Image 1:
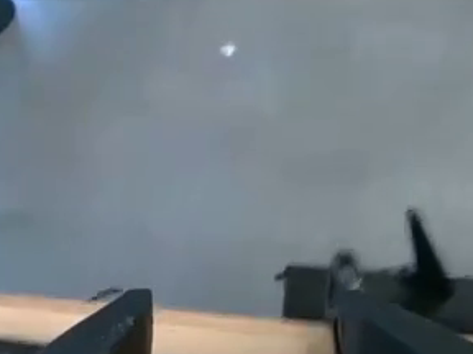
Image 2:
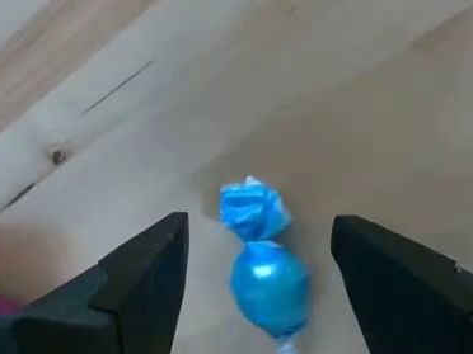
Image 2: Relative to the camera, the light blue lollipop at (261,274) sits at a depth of 0.10 metres.
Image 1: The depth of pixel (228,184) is 1.26 metres.
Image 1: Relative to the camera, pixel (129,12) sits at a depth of 1.66 metres.
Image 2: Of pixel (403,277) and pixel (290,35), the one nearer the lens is pixel (403,277).
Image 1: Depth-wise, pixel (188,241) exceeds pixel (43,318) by 0.94 metres.
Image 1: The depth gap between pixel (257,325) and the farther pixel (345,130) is 1.00 metres.
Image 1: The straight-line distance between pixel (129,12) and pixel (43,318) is 1.53 metres.
